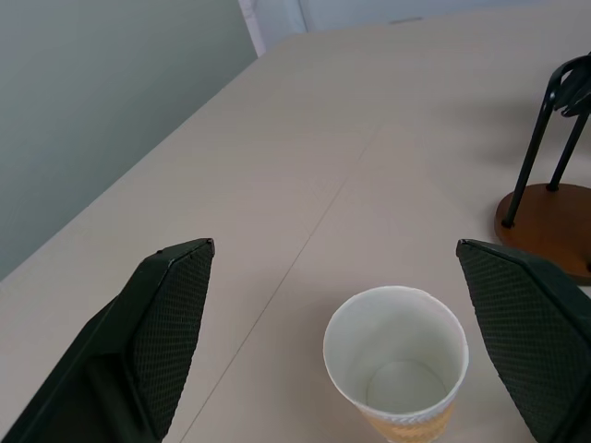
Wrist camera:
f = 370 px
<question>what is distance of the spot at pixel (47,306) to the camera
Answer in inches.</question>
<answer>15.7 in</answer>
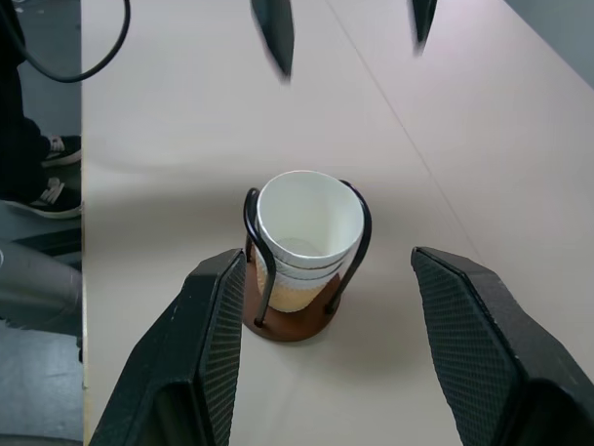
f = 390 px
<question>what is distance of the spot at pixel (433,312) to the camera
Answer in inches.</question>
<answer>3.6 in</answer>
